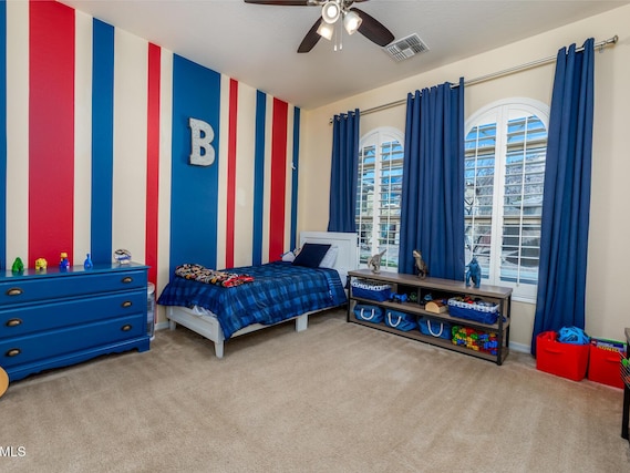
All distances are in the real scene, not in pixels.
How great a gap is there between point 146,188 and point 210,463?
2.65 metres

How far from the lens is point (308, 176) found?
4.97 meters

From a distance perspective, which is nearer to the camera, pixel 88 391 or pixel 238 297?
pixel 88 391

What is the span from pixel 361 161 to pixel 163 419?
143 inches

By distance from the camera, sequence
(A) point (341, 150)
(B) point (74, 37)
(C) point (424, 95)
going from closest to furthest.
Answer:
(B) point (74, 37), (C) point (424, 95), (A) point (341, 150)

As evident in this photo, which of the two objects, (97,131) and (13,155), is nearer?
(13,155)

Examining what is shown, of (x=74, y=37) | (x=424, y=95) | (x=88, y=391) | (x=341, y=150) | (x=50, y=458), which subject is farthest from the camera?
(x=341, y=150)

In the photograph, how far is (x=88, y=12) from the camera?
2.65 metres

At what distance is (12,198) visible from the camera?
7.79ft

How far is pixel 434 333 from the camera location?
3.17m

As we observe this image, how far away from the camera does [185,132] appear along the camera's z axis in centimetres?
348

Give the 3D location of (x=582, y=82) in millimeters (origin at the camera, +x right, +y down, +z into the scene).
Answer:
(2209, -1275, 2679)

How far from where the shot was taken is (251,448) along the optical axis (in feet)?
5.19

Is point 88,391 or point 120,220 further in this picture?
point 120,220

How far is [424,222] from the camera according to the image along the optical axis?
140 inches

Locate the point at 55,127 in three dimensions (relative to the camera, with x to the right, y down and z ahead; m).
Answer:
(-2.24, -0.94, 2.57)

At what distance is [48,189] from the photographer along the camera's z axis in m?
2.54

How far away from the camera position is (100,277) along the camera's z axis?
95.2 inches

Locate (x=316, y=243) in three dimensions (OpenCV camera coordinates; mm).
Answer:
(5, 95, 4518)

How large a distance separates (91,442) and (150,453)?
0.34 meters

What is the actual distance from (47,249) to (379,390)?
9.66 feet

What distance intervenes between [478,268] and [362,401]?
1.76 metres

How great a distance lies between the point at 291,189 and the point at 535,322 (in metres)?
3.39
